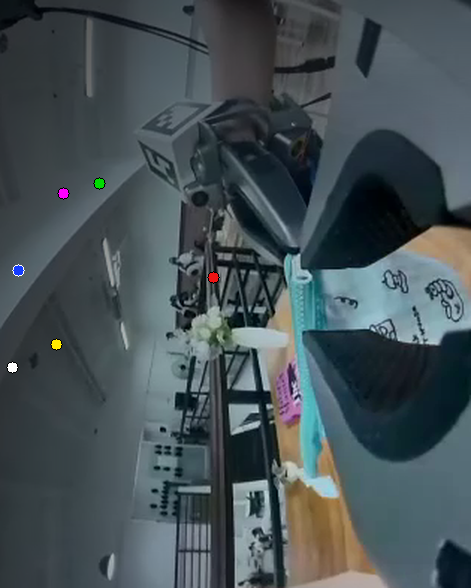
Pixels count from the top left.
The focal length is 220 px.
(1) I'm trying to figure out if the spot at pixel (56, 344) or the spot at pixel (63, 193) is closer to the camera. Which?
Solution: the spot at pixel (63, 193)
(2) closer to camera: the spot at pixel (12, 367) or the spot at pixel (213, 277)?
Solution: the spot at pixel (213, 277)
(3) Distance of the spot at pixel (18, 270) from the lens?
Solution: 1.13m
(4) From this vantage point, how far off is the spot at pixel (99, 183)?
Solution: 2.58m
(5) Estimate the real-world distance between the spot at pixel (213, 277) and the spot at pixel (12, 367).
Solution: 2.93m
